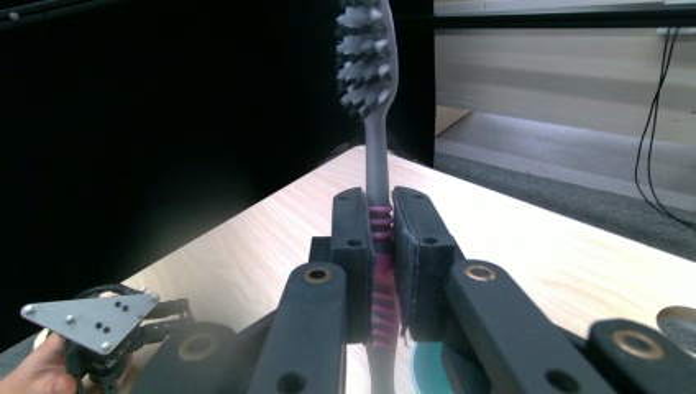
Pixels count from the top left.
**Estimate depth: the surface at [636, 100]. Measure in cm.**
The depth is 117cm.

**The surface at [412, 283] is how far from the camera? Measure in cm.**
Depth: 8cm.

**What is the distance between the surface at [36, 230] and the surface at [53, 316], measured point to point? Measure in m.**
I get 0.92m.

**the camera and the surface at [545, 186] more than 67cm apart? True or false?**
True

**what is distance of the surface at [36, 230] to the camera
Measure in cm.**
Looks like 97cm.

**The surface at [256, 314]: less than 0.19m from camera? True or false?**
False

